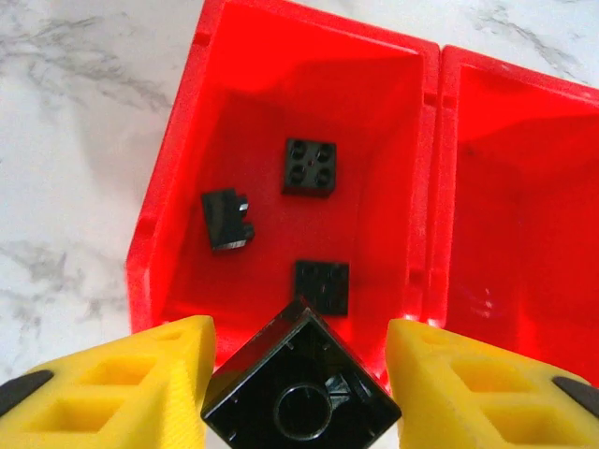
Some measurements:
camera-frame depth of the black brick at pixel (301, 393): 80 millimeters
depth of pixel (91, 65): 236 millimeters
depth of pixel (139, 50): 244 millimeters
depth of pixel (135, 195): 222 millimeters
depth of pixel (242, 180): 232 millimeters
